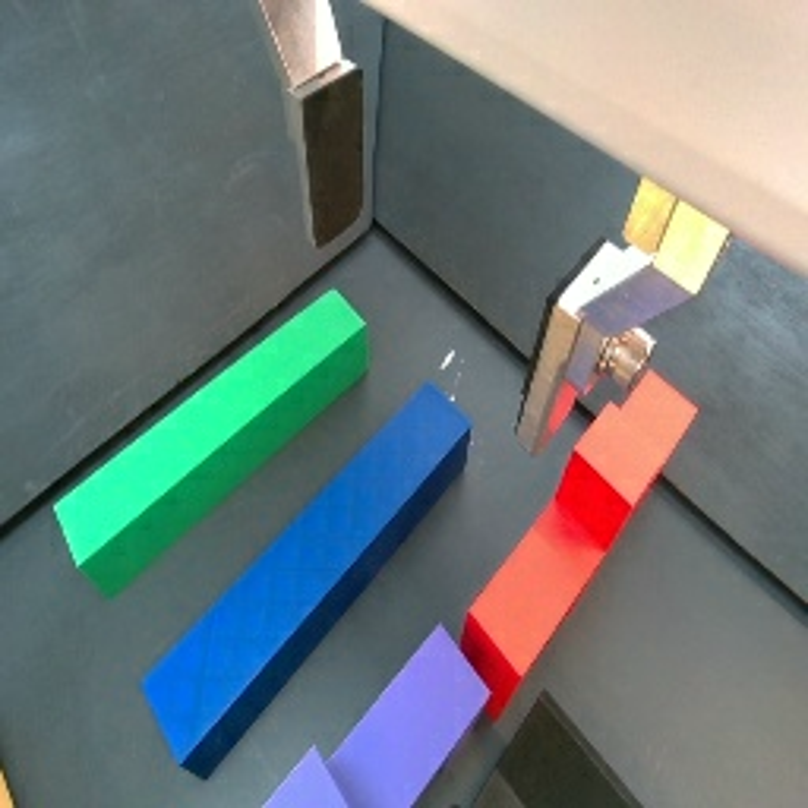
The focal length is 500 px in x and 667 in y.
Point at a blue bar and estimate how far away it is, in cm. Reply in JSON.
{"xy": [317, 569], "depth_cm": 25.6}
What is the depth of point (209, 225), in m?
0.355
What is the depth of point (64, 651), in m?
0.272
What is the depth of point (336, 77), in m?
0.126
